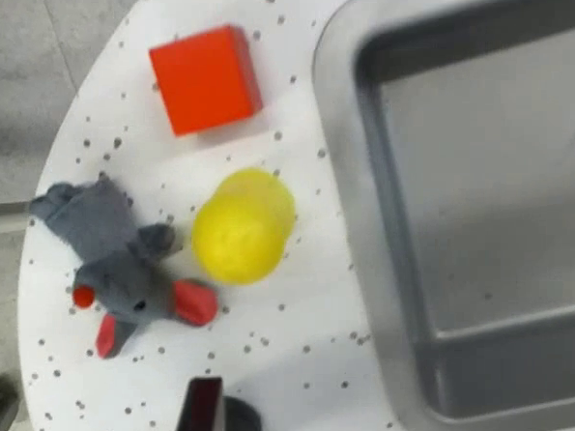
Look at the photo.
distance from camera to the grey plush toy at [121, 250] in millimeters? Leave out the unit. 271
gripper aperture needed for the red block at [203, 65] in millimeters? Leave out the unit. 32
